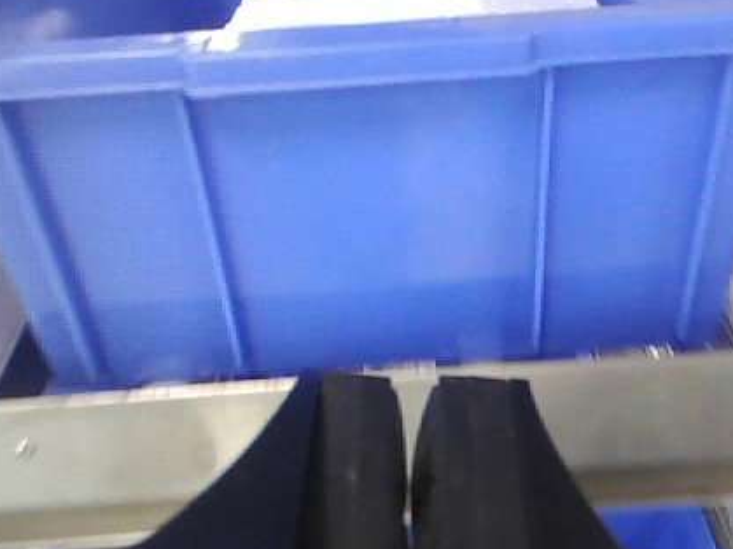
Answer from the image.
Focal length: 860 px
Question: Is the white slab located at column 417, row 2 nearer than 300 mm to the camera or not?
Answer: no

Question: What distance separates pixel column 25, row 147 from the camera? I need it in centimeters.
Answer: 33.9 cm

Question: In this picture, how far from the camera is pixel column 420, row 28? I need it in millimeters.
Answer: 310 mm

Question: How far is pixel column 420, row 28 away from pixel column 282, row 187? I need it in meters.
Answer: 0.088 m

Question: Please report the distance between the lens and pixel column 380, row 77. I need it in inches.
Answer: 12.2 in

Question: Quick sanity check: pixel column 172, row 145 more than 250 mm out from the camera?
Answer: yes

